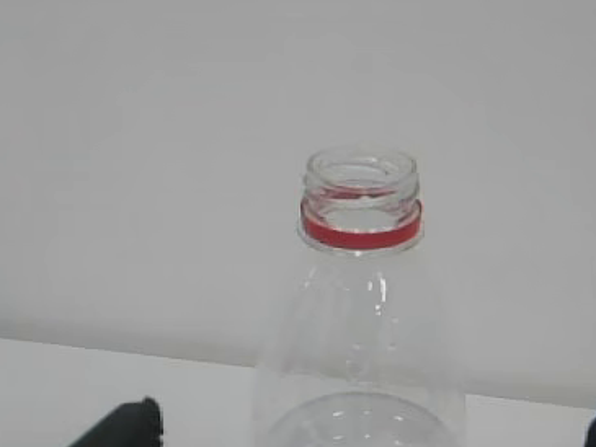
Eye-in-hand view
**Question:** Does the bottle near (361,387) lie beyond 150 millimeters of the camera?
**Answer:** yes

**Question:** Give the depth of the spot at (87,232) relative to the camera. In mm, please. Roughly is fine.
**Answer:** roughly 502 millimeters

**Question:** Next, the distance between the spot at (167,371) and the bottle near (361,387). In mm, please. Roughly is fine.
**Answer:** roughly 304 millimeters

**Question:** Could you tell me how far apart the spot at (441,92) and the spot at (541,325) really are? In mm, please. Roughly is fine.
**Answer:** roughly 151 millimeters

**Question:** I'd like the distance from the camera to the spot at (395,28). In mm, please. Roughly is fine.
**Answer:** roughly 397 millimeters

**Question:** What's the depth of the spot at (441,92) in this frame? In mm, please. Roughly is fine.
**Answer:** roughly 405 millimeters

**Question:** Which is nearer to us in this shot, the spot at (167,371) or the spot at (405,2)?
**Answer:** the spot at (405,2)

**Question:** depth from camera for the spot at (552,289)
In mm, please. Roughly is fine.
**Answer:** roughly 440 millimeters

